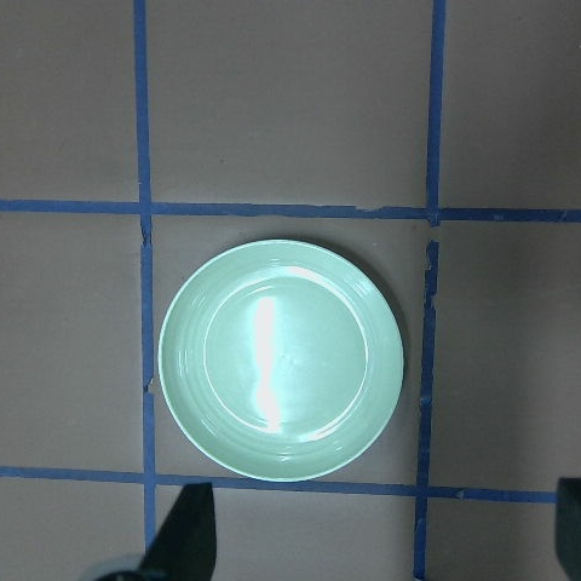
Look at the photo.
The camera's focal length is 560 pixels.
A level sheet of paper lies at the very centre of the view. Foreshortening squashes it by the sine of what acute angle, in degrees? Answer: approximately 79°
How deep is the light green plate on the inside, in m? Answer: approximately 0.015m
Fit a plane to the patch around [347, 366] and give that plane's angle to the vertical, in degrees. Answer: approximately 88°
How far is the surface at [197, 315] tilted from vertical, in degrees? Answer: approximately 71°
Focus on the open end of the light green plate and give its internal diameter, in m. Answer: approximately 0.194m
